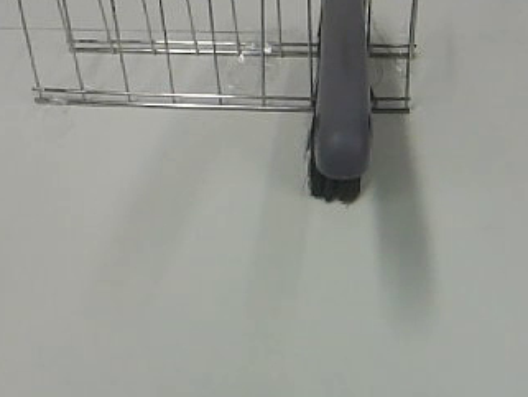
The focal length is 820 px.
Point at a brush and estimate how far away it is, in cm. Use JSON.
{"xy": [341, 68], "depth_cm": 49.6}
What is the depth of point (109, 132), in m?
0.631
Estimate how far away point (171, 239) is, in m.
0.542
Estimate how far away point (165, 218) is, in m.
0.558
